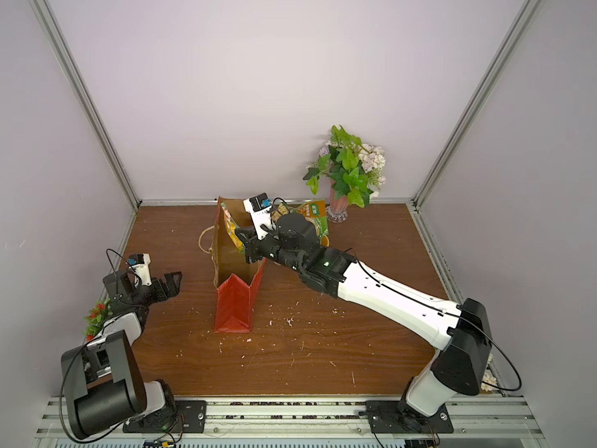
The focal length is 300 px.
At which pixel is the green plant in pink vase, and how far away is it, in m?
(353, 166), 0.903 m
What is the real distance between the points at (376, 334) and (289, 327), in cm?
25.8
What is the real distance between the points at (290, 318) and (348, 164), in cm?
49.9
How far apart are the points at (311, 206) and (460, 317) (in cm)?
67.0
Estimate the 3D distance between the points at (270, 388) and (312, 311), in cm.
25.7
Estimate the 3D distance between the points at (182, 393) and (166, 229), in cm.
58.6
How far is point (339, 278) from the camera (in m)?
0.521
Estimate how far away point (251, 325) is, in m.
0.886
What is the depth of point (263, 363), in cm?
83.8
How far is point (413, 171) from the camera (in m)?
1.153
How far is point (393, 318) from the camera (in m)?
0.497
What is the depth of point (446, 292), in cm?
98.2
